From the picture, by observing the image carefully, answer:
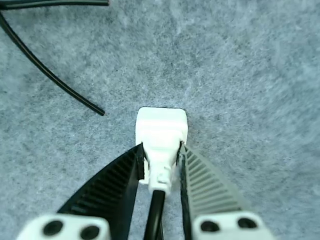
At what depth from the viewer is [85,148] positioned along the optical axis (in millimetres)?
193

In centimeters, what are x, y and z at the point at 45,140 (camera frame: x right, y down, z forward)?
(-9.6, 1.6, 18.9)

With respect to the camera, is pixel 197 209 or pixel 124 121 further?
pixel 124 121

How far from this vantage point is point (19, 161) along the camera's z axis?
0.201 metres

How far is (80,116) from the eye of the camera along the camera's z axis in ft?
0.581

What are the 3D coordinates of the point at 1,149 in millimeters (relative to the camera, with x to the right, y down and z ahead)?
(-136, 24, 193)

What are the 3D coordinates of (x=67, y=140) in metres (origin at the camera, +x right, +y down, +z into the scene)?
(-0.078, 0.016, 0.189)

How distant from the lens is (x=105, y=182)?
9.9 centimetres

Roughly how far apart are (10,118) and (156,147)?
0.409 ft

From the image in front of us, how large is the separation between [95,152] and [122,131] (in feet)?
0.109

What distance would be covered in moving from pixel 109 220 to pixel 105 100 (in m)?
0.106

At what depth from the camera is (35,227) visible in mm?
71

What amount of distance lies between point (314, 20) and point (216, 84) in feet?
0.228

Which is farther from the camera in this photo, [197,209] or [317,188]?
[317,188]

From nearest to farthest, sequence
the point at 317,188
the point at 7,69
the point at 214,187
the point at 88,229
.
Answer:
the point at 88,229, the point at 214,187, the point at 7,69, the point at 317,188

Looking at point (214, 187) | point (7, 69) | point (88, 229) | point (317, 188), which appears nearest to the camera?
point (88, 229)

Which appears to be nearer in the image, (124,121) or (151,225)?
(151,225)

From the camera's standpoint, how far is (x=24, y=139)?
188 millimetres

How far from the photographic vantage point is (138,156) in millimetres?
125

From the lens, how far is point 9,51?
0.151m

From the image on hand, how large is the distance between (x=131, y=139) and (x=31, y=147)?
0.086 meters

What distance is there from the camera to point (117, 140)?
0.619 ft
